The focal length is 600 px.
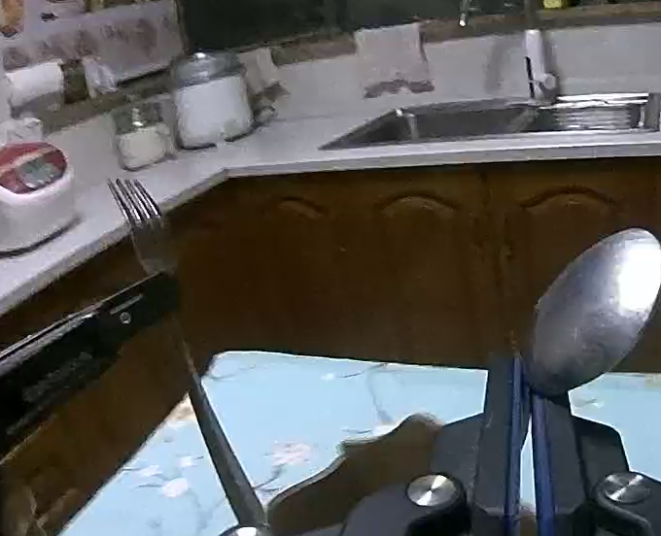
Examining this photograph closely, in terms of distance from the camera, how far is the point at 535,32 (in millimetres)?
1413

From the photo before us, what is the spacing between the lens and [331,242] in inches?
59.16

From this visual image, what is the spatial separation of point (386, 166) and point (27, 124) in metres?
1.08

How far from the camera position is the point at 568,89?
1530mm

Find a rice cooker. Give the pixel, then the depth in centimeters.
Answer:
[19, 192], 116.6 centimeters

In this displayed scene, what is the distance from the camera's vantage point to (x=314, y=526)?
1.008 ft

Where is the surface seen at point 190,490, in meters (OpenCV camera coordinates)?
(-0.143, 0.206, 0.530)

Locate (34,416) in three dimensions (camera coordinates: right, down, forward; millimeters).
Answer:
(-88, 42, 154)

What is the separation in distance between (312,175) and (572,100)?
0.73m

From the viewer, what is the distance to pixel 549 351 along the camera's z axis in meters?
0.10

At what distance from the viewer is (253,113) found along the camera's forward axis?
2.03m

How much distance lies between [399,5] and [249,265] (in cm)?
98.2

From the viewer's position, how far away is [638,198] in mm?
1071

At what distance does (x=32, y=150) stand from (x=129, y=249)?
328 millimetres

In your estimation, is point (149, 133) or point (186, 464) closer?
point (186, 464)

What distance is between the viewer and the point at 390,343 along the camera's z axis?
5.099 feet

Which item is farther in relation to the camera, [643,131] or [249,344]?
[249,344]

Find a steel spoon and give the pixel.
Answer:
[603,309]

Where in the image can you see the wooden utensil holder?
(399, 450)

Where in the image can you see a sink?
(505,119)

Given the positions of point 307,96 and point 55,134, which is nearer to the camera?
point 55,134
